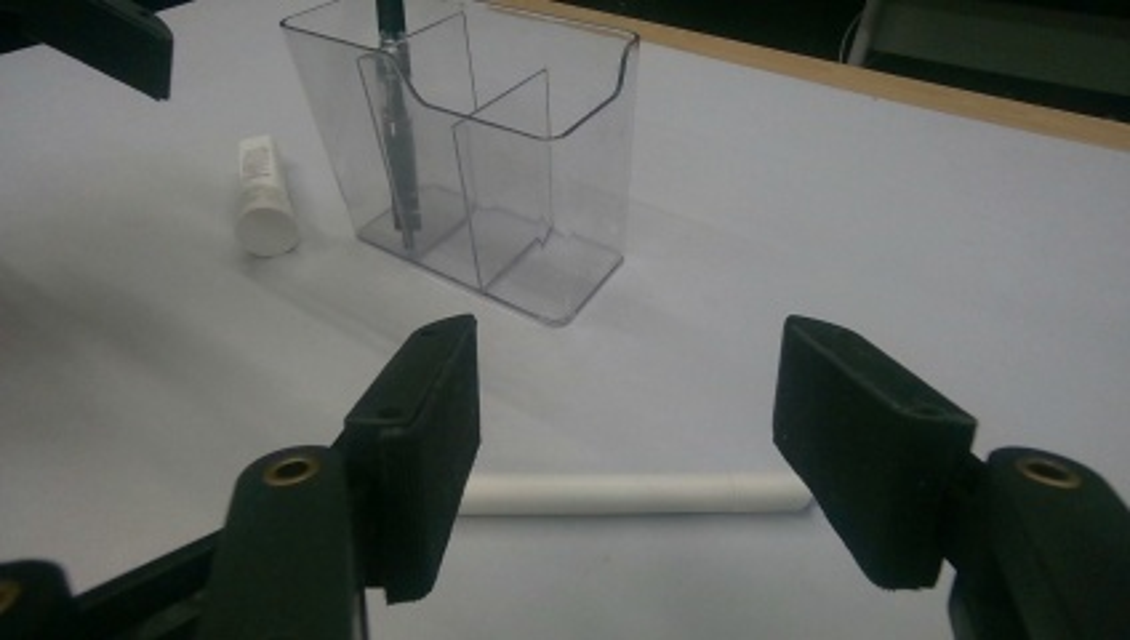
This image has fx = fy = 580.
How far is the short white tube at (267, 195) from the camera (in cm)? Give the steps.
Real span: about 2.3 cm
Edges: (238, 204), (287, 190)
Span in pixels = sqrt((287 - 238)^2 + (204 - 190)^2) = 51 px
Depth = focal length * real span / span in pixels = 580 * 2.3 / 51 = 26.2 cm
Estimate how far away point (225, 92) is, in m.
0.42
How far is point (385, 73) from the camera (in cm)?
20.4
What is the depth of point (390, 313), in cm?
25.4
